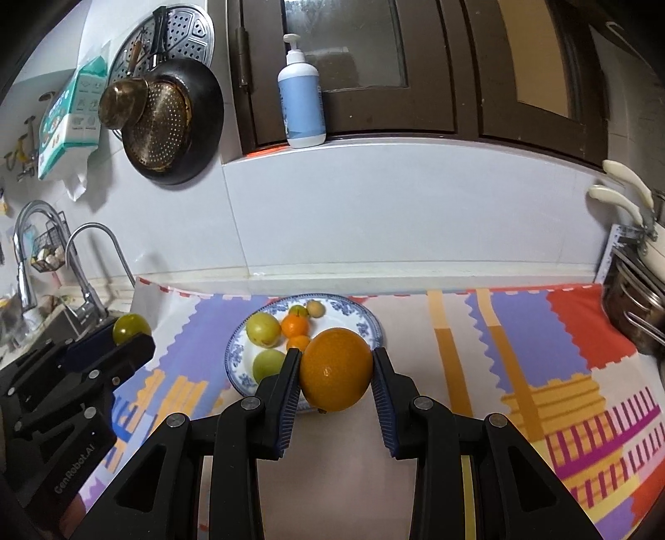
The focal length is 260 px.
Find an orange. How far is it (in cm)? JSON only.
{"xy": [336, 364], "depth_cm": 10.3}
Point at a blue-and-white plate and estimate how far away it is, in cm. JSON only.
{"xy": [343, 312], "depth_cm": 39.2}
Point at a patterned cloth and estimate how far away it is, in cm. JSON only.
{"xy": [541, 357], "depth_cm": 26.6}
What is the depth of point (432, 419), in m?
0.069
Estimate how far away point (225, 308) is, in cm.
43.6
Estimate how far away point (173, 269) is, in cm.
47.0
